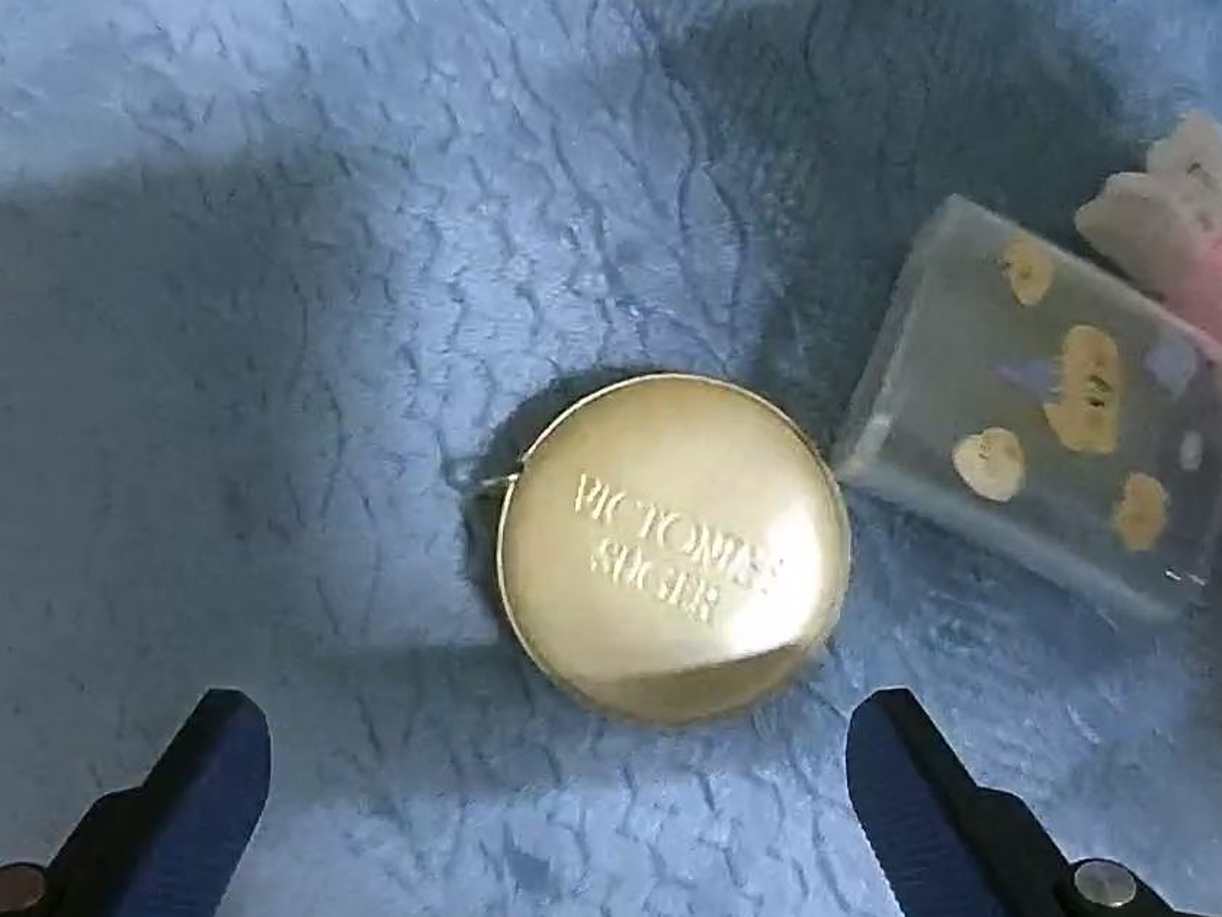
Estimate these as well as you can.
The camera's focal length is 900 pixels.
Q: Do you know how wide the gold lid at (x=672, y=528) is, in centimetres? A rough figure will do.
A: Around 5 centimetres
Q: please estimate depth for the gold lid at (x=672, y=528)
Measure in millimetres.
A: Around 130 millimetres
